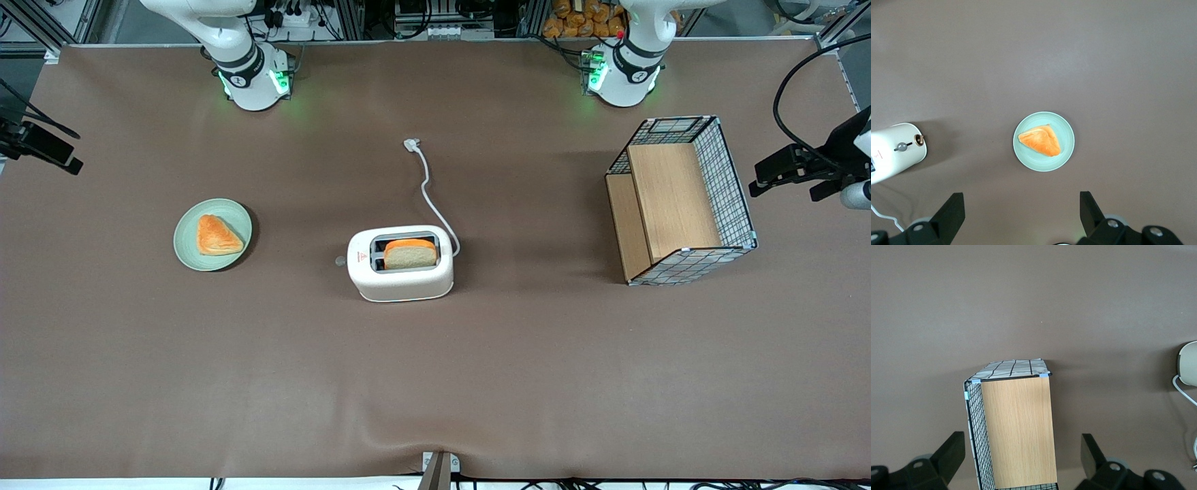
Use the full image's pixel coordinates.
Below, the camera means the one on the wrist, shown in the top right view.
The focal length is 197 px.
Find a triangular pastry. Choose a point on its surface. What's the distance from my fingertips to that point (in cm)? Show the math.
Where the fingertips would meet: at (1023, 190), depth ≈ 15.5 cm
Triangular pastry: at (1040, 141), depth ≈ 61.4 cm
Ahead = object depth − fingertip depth = 61.4 − 15.5 = 45.9 cm
Right of the fingertips ≈ 2.3 cm
Down from the fingertips ≈ 0.5 cm
Straight-line distance = √(ahead² + right² + down²) = √(45.9² + 2.3² + 0.5²) = 46.0 cm
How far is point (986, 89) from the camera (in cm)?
63.1
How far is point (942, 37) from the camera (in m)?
0.605
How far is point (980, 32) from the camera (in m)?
0.606
